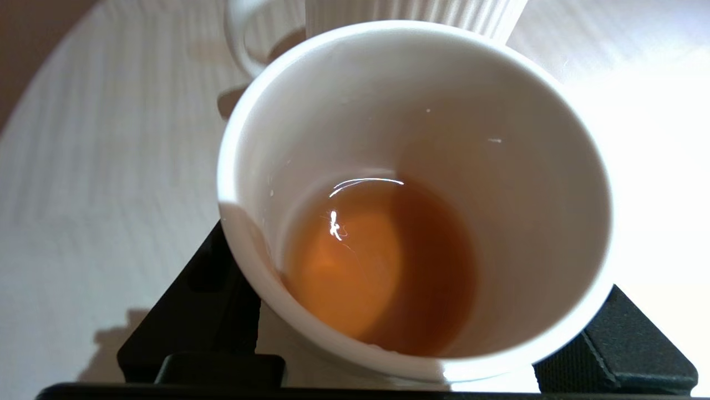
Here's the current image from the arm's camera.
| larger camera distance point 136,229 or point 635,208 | Point 635,208 |
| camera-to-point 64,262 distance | 175 mm |
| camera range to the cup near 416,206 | 152 mm |
